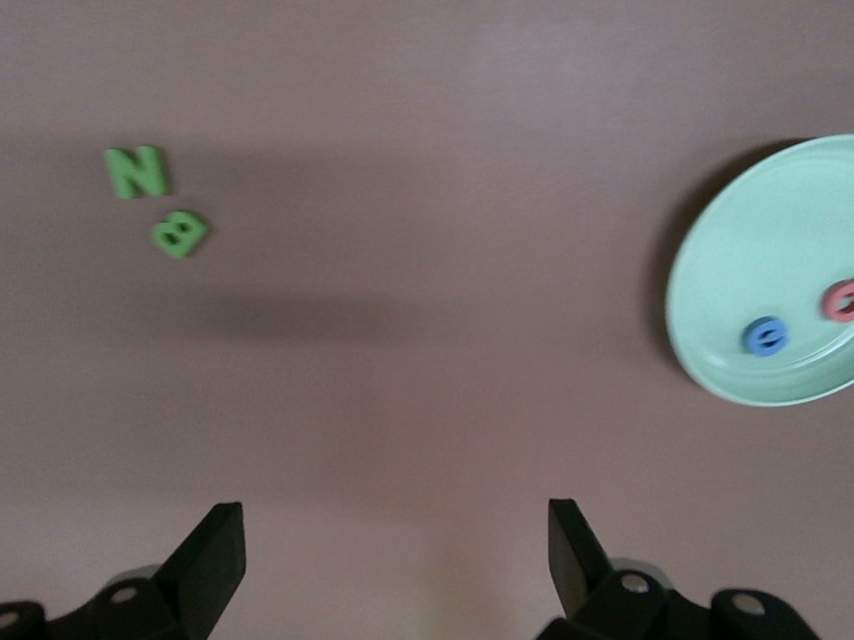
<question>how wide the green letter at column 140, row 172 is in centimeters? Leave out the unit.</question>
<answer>3.5</answer>
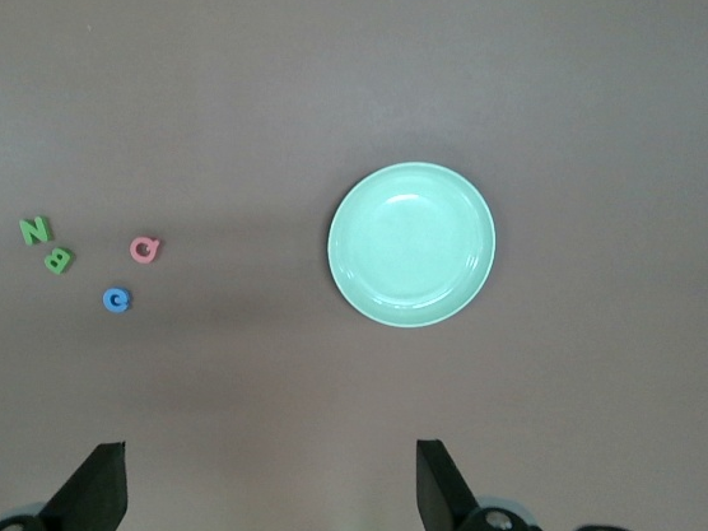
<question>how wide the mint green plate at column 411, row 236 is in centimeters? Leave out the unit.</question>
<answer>19.7</answer>
